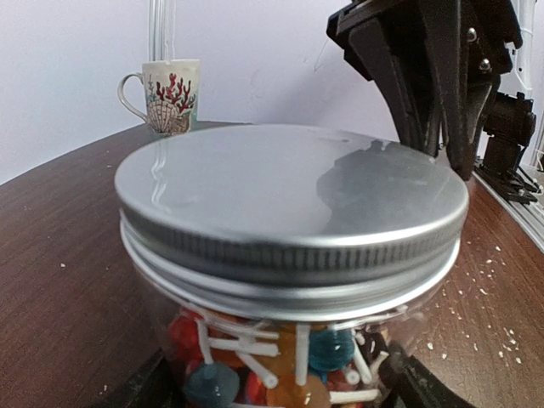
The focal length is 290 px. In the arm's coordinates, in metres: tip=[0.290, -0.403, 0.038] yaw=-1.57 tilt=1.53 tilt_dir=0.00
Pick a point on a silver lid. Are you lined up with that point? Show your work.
Silver lid: at (289, 191)
Where the gripper would land if lowered straight down: (282, 361)
Gap right in the picture ≈ -0.002 m
Gap up in the picture ≈ -0.009 m, ignoring height (the point only appears above the landing spot because of the viewpoint)
Picture right, in the arm's axes = (cos(yaw), sin(yaw)) = (cos(-1.57), sin(-1.57)) = (0.001, -1.000)
Picture up, in the arm's axes = (-sin(yaw), cos(yaw)) = (1.000, 0.001)
Move = gap right · picture right + gap up · picture up = -0.002 · (0.001, -1.000) + (-0.009) · (1.000, 0.001) = (-0.009, 0.002) m
Goal = tip + move = (0.290, -0.403) + (-0.009, 0.002) = (0.281, -0.401) m
Distance to move = √((-0.009)² + 0.002²) = 0.009 m
Lined up (within 0.02 m)? 0.009 < 0.02, so yes
